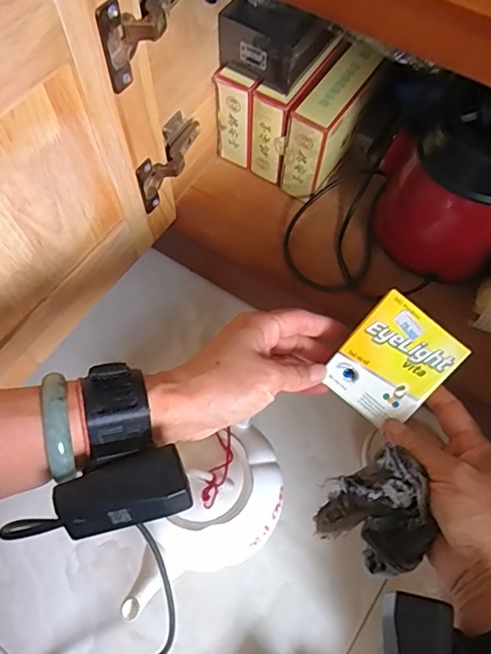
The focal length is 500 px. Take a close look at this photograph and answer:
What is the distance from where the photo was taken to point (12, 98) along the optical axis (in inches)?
11.48

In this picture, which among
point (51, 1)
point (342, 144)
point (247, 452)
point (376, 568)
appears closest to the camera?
point (51, 1)

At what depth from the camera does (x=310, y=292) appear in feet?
1.713

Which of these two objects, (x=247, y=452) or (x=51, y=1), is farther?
(x=247, y=452)

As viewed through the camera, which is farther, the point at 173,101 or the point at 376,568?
the point at 173,101

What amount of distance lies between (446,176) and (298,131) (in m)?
0.142

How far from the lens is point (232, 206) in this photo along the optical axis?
21.72 inches

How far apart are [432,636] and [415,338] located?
0.177 m

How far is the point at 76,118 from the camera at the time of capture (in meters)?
0.349

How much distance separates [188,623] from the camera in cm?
46.8

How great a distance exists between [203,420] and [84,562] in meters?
0.278

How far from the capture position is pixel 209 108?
1.687 ft

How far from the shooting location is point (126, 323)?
0.578 m

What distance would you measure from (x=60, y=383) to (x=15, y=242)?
135 millimetres

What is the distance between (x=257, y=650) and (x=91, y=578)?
16.9cm

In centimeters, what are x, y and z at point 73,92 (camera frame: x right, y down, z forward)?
(-11.3, -15.5, 33.2)

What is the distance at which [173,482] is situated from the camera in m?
0.268

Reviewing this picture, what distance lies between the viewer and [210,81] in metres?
0.491

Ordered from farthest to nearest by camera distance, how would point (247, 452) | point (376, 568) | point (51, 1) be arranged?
point (247, 452)
point (376, 568)
point (51, 1)

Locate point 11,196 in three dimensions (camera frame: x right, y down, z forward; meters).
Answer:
(-0.158, -0.088, 0.340)

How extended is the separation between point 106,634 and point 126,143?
0.433m

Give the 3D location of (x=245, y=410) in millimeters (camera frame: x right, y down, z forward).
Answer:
(0, 52, 311)
